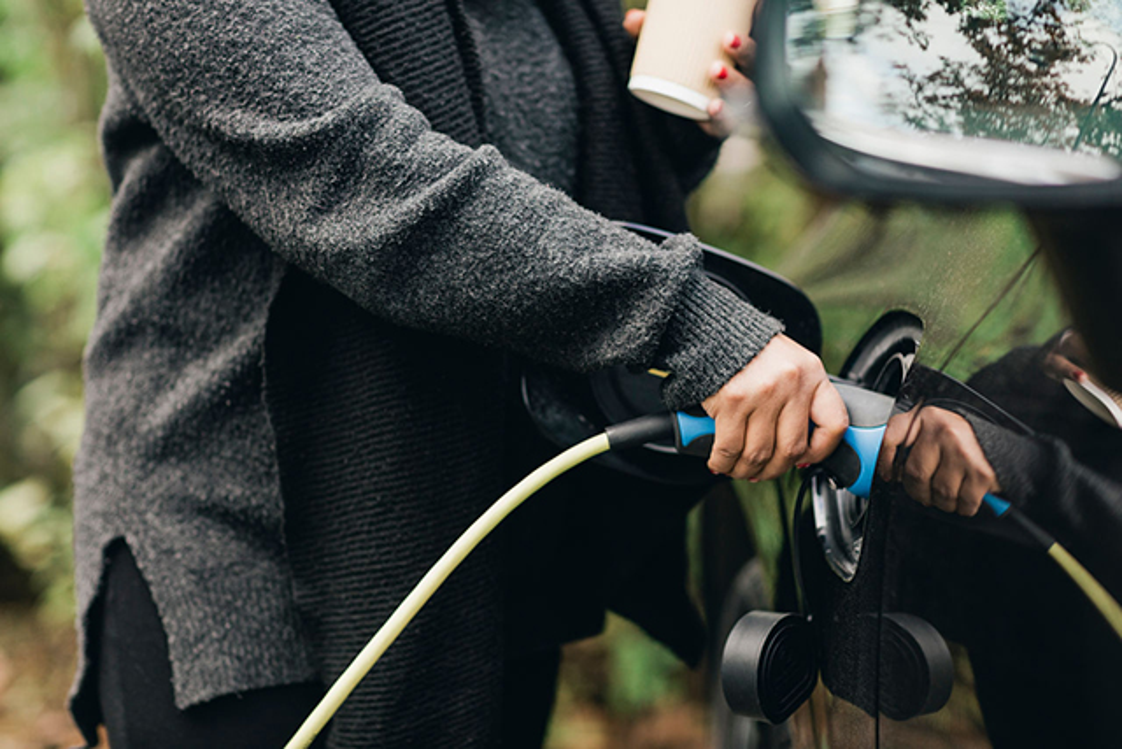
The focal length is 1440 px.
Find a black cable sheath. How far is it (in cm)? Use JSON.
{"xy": [640, 430], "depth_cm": 114.6}
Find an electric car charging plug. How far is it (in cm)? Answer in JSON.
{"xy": [840, 462], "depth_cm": 108.5}
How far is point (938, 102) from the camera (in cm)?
93.6
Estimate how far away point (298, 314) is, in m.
1.230
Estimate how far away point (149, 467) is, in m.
1.262
